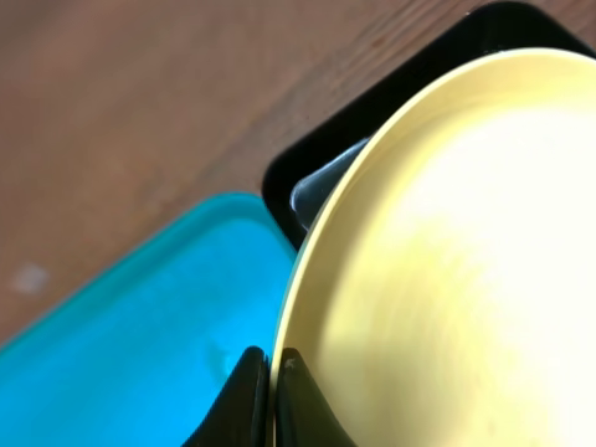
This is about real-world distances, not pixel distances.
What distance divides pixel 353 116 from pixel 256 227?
0.308 ft

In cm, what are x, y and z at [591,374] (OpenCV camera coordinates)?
(10.4, 5.3, 14.8)

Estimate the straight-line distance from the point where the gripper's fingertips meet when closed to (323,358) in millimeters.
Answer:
20

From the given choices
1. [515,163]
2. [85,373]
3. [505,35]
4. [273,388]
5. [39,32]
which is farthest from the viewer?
[39,32]

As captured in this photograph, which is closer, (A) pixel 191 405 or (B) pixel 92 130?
(A) pixel 191 405

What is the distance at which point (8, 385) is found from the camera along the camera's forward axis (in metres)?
0.281

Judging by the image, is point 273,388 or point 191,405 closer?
point 273,388

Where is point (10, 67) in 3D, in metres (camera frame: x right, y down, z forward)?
(-0.267, -0.145, 0.355)

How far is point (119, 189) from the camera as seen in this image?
0.303m

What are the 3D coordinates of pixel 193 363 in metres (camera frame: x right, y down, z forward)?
(-0.068, 0.091, 0.257)

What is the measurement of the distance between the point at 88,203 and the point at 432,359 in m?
0.279

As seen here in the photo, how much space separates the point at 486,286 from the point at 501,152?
0.142 feet

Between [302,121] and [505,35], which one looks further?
[302,121]

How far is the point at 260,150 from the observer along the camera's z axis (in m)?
0.286

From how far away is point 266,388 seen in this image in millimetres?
80

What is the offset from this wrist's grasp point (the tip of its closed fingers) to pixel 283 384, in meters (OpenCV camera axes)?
(0.005, -0.005, -0.021)

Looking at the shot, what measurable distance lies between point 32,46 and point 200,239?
26.1 cm

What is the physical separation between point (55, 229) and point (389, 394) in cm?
29.2

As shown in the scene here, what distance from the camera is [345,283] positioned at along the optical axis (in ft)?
0.371

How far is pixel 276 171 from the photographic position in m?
0.244

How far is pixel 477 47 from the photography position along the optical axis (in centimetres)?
24.7

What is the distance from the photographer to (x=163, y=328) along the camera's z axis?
0.267m

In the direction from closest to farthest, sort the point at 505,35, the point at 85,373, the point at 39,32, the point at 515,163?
the point at 515,163 → the point at 505,35 → the point at 85,373 → the point at 39,32

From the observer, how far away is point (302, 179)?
266 mm

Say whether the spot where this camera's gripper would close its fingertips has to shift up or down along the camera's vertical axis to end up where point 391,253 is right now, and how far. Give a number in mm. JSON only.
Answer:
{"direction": "up", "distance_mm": 25}

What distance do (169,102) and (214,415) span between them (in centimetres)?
29.2

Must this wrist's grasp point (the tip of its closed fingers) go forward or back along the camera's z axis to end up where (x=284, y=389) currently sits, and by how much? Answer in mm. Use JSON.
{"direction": "back", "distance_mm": 23}
